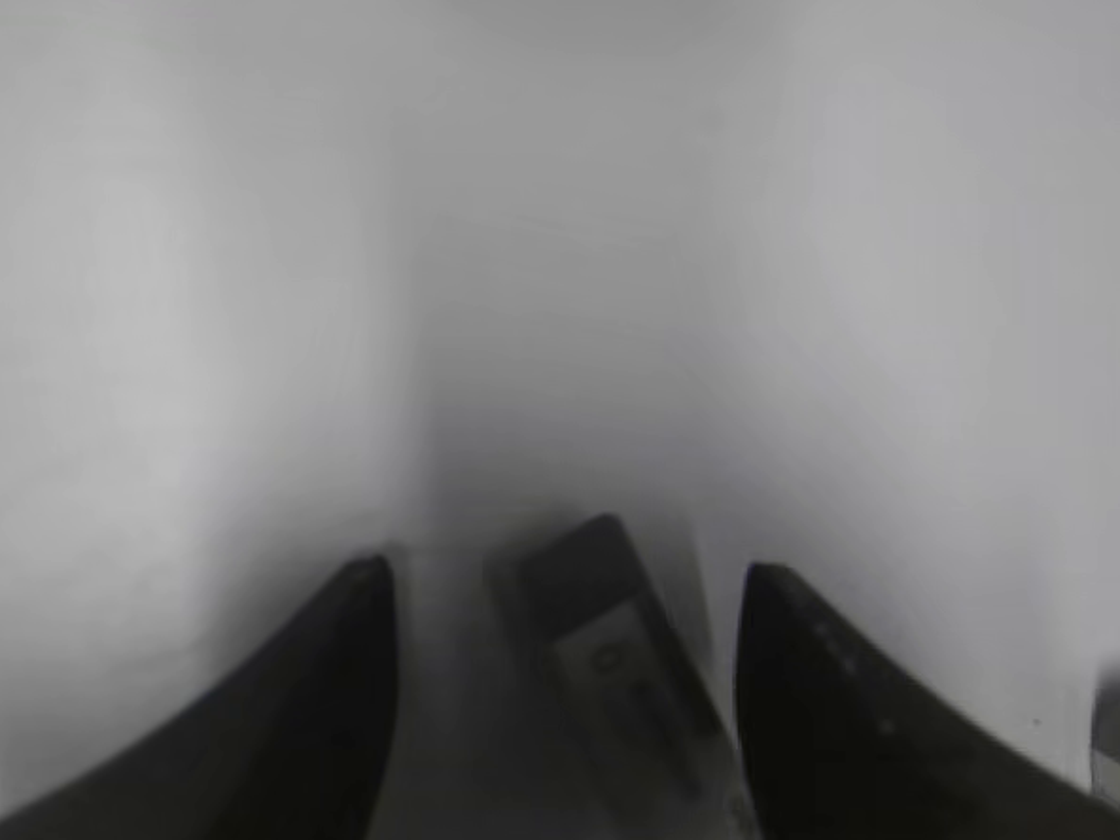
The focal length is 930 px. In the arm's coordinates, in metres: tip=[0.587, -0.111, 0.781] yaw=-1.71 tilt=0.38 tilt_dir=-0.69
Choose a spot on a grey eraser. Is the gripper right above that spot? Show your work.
Grey eraser: pixel (627, 691)
Where the gripper would land: (564, 657)
Offset right in the picture ≈ 0.008 m
Offset up in the picture ≈ -0.004 m
Picture right, in the arm's axes = (cos(yaw), sin(yaw)) = (cos(-1.71), sin(-1.71)) = (-0.139, -0.990)
Picture up, in the arm's axes = (-sin(yaw), cos(yaw)) = (0.990, -0.139)
Move = offset right * picture right + offset up * picture up = 0.008 * (-0.139, -0.990) + (-0.004) * (0.990, -0.139) = (-0.005, -0.007) m
Goal = tip + move = (0.587, -0.111) + (-0.005, -0.007) = (0.582, -0.118) m
Distance to move = sqrt((-0.005)^2 + (-0.007)^2) = 0.009 m
Lined up (within 0.02 m)? 0.009 < 0.02, so yes
